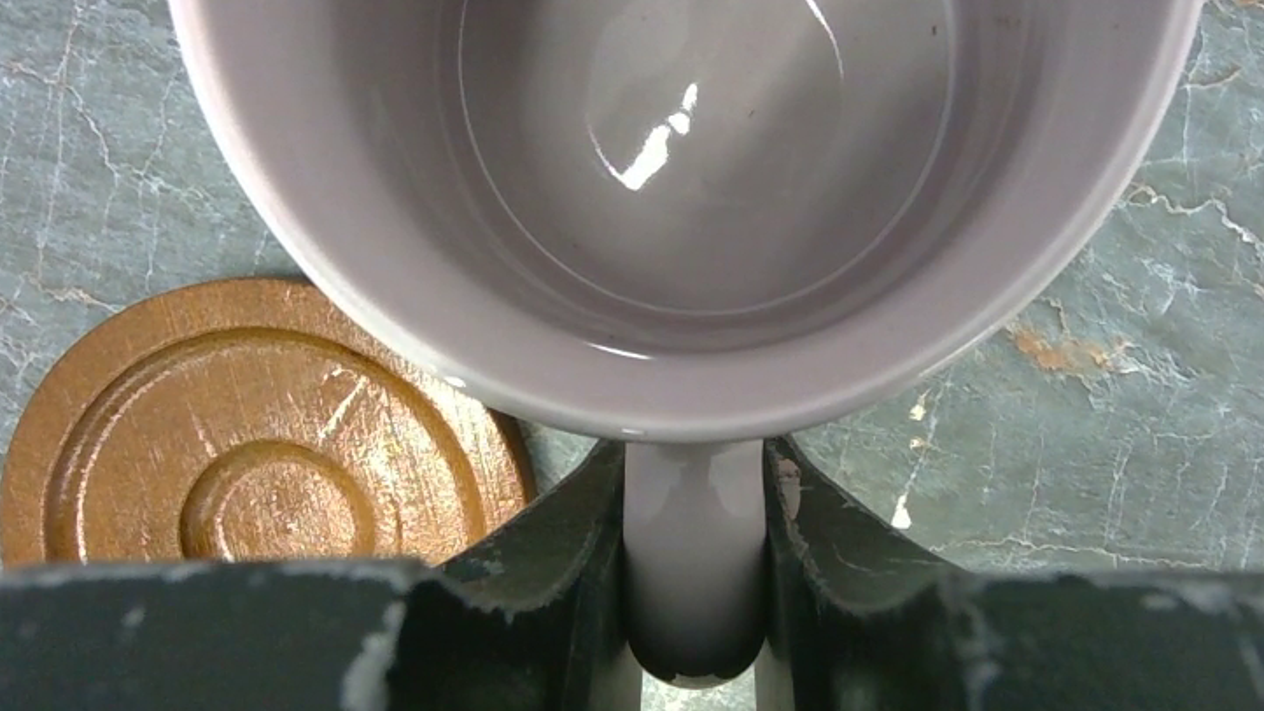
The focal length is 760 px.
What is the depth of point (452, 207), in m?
0.11
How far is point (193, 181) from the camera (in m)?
0.16
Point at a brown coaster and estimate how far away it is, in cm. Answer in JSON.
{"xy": [235, 435], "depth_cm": 15.7}
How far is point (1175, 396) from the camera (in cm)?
17.0
